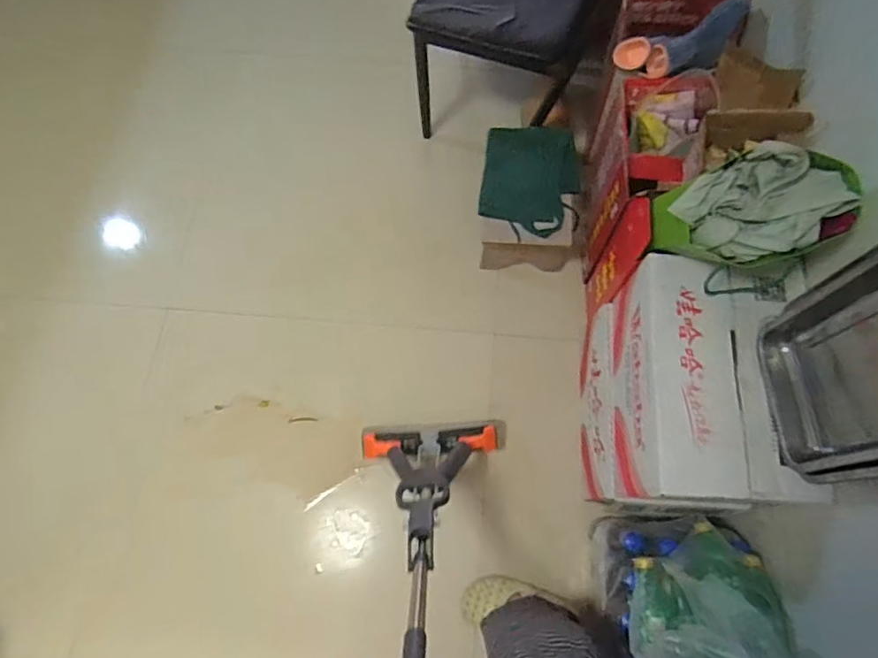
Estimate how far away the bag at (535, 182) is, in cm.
126.2
